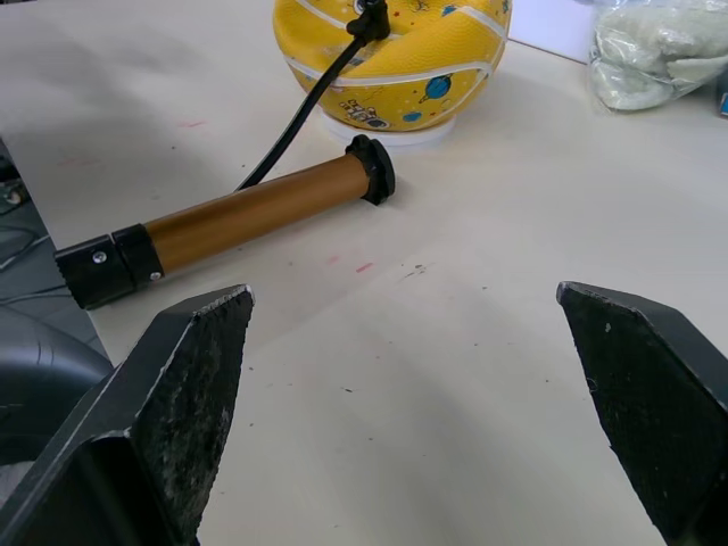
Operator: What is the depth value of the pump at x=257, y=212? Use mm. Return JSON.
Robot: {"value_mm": 245}
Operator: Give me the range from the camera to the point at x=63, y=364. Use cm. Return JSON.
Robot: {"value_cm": 41.4}
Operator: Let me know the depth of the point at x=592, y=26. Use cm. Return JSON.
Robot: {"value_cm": 45.6}
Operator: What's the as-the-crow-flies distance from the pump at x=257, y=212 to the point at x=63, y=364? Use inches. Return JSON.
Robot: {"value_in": 12.1}
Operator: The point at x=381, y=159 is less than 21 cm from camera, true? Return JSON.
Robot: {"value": false}
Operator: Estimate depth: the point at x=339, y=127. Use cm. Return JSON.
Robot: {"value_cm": 35.3}
